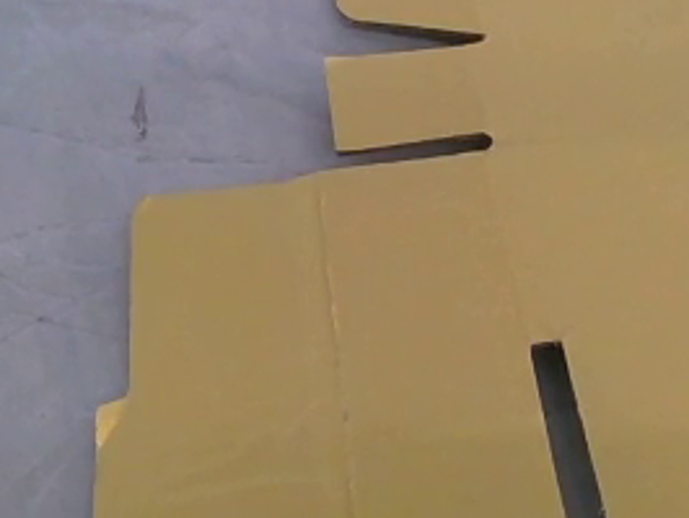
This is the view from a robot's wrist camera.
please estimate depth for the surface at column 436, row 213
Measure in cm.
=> 18.2 cm
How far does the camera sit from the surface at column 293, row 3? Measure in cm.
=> 22.1 cm
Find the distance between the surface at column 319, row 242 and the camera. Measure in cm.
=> 18.0 cm
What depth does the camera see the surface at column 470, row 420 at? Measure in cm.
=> 15.8 cm
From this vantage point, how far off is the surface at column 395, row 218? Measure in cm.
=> 18.2 cm
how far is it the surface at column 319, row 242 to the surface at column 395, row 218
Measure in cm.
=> 1.4 cm
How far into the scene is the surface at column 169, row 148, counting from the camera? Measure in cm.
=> 19.4 cm
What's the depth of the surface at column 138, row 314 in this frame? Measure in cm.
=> 17.0 cm
